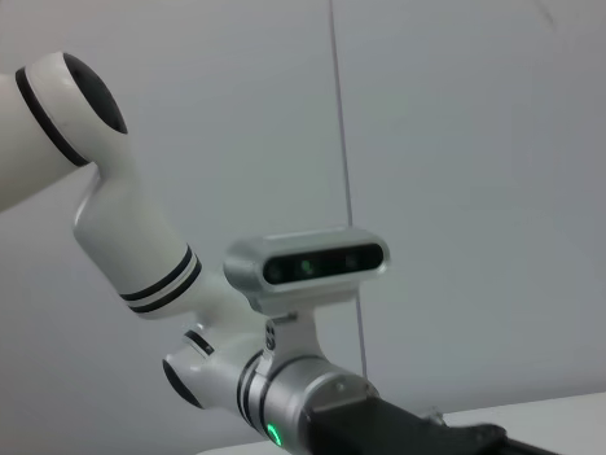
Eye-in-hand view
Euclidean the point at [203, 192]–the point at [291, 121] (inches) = 5
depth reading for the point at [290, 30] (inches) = 34
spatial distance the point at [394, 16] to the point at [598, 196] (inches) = 12
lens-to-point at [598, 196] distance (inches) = 35
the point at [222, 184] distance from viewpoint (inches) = 34
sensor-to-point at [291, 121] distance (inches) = 34
